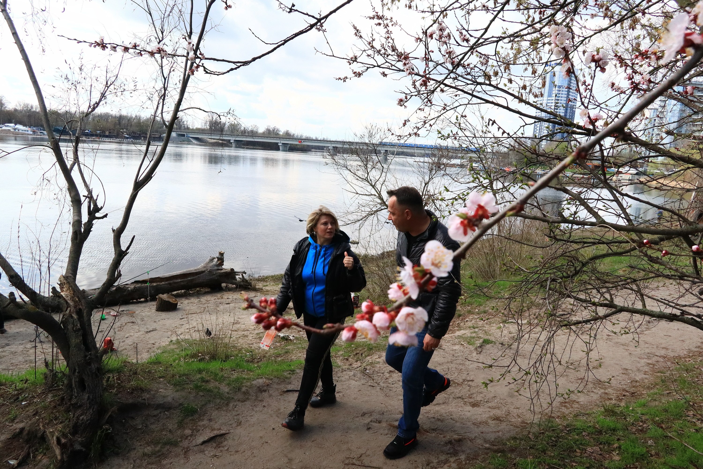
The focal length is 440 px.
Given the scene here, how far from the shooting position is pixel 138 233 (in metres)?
14.9

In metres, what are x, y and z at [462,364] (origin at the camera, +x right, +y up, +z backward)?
(1.35, -1.58, -5.30)

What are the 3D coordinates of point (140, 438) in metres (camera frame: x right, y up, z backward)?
(-1.68, -1.62, -3.46)

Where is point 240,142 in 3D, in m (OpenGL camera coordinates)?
(-10.67, 8.86, -42.06)

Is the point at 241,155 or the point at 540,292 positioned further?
the point at 241,155

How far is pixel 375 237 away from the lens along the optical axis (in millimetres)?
13641

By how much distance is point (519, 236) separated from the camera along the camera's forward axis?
9.56 meters

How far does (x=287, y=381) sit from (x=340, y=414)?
3.09 ft

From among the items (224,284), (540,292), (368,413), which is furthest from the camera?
(224,284)

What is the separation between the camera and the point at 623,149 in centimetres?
320

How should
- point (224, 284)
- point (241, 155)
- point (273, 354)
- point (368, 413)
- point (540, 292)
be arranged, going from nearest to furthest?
point (540, 292) → point (368, 413) → point (273, 354) → point (224, 284) → point (241, 155)

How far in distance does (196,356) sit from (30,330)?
3.85 metres

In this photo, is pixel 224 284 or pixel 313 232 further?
pixel 224 284

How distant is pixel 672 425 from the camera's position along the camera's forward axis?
11.2 ft

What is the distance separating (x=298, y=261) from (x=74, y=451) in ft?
6.91

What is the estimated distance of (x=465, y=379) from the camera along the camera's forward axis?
4.89 metres

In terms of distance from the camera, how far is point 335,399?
13.6ft

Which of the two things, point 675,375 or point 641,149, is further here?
point 675,375

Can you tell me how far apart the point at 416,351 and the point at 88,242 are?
45.2 ft

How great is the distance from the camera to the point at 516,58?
4055mm

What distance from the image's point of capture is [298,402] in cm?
362

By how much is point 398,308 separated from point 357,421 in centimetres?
296

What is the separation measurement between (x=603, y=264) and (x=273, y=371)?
627cm
